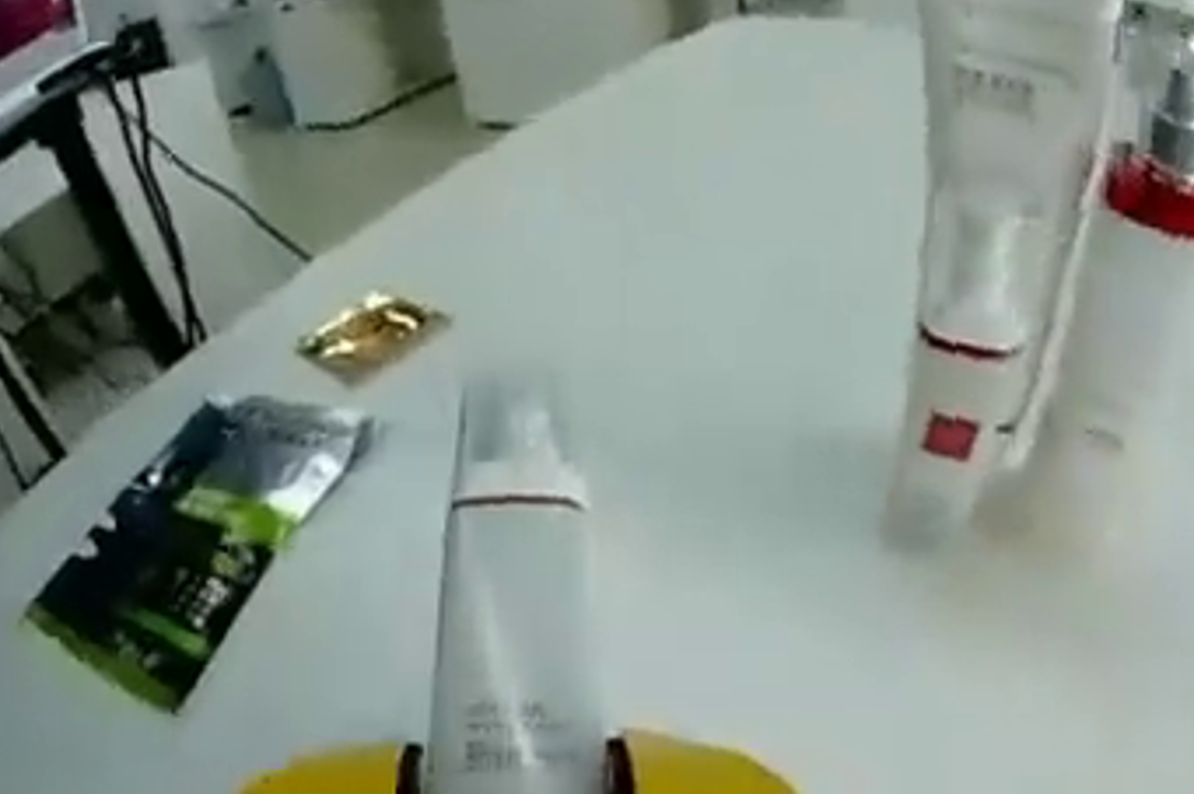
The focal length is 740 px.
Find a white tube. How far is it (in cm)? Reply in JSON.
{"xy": [519, 739], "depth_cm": 10.2}
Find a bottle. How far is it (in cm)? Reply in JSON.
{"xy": [964, 383], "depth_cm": 16.8}
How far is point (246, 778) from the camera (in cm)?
19.6
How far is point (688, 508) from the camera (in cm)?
24.8
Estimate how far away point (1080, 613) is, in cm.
17.5
